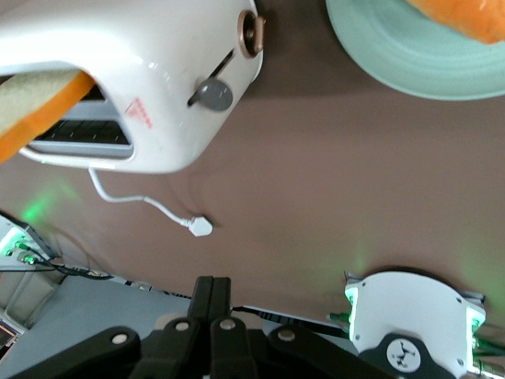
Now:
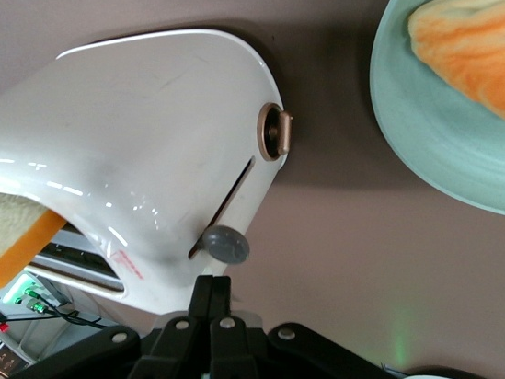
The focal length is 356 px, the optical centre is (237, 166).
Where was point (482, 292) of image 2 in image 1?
[420, 185]
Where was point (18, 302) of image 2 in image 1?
[9, 254]
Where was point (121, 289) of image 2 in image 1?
[130, 154]
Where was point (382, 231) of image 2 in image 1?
[340, 135]
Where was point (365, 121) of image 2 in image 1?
[324, 31]
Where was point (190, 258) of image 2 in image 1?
[189, 106]
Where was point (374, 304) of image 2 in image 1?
[337, 209]
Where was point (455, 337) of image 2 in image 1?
[402, 232]
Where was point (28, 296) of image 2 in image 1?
[18, 249]
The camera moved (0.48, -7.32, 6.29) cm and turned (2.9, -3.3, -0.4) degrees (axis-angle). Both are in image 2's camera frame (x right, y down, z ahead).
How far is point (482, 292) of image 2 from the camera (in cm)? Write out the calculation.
In image 1: (420, 185)
Lens distortion: small
Without the rotation = (420, 185) rotated by (-2.9, 3.3, 0.4) degrees = (447, 205)
Disparity in y = 205 - 292 = -87 px
Pixels from centre = 205 - 166 = 39 px
Depth = (focal length × move down - pixels from centre × move ahead) / disparity = (356 × (-7.32) - 39 × 6.29) / (-87) = (-2605.92 - 245.31) / (-87) = -2851.23 / (-87) = 32.8 cm
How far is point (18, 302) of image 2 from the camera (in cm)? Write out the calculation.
In image 1: (9, 254)
Lens distortion: small
Without the rotation = (9, 254) rotated by (-2.9, 3.3, 0.4) degrees = (33, 268)
Disparity in y = 268 - 302 = -34 px
Pixels from centre = 268 - 166 = 102 px
Depth = (focal length × move down - pixels from centre × move ahead) / disparity = (356 × (-7.32) - 102 × 6.29) / (-34) = (-2605.92 - 641.58) / (-34) = -3247.5 / (-34) = 95.5 cm
